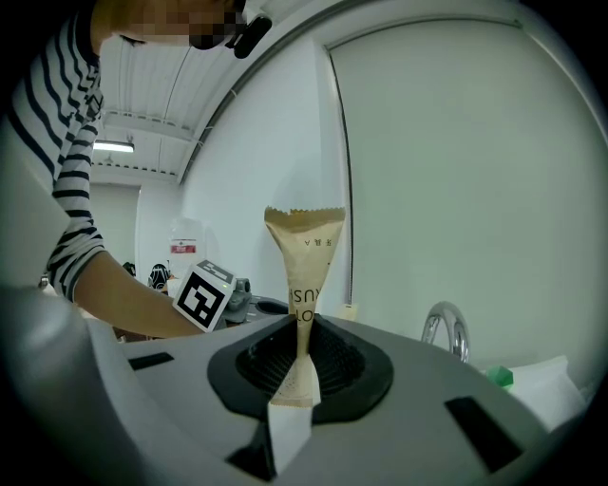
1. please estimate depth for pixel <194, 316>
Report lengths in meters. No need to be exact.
Approx. 0.14 m
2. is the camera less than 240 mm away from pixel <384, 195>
No
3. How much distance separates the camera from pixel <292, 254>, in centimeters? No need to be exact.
Approx. 8 cm
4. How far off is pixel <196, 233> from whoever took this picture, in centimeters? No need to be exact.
Approx. 92 cm
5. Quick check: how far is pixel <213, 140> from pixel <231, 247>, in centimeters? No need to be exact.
Approx. 144 cm
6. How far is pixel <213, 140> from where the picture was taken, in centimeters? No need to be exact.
Approx. 125 cm
